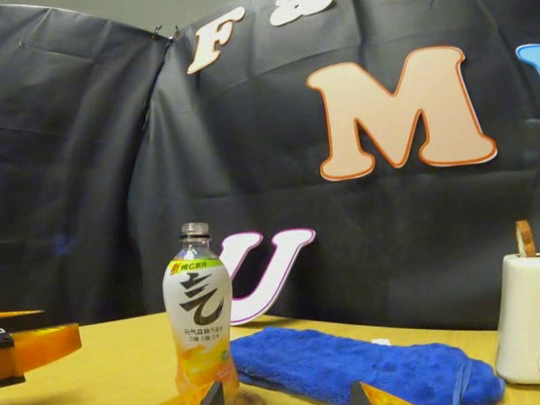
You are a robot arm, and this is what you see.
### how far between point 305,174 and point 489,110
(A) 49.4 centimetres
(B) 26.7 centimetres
A

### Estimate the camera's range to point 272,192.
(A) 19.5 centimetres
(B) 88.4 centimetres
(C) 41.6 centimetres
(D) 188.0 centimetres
B

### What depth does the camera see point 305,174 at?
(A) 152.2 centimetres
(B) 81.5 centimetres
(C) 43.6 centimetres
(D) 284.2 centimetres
B

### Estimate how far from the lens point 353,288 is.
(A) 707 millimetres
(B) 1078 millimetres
A

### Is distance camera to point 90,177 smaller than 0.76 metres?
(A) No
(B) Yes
A

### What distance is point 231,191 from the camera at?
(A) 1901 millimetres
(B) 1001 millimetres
B

